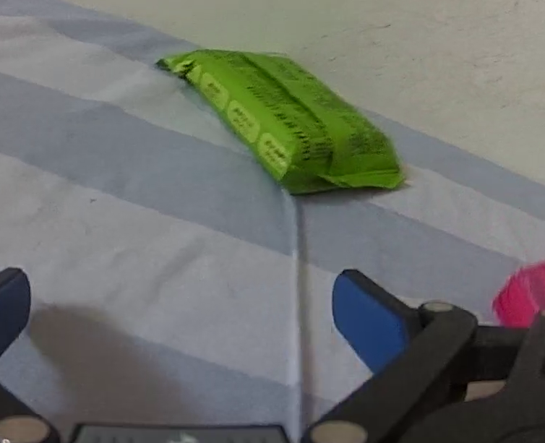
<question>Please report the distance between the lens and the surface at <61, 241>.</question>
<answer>It's roughly 0.180 m from the lens.</answer>
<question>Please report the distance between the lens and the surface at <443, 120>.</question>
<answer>It's roughly 0.369 m from the lens.</answer>
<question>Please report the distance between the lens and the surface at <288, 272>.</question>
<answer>It's roughly 0.210 m from the lens.</answer>
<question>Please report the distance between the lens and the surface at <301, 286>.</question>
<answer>It's roughly 0.206 m from the lens.</answer>
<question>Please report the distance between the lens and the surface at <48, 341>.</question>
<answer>It's roughly 0.149 m from the lens.</answer>
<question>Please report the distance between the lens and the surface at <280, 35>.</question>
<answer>It's roughly 0.339 m from the lens.</answer>
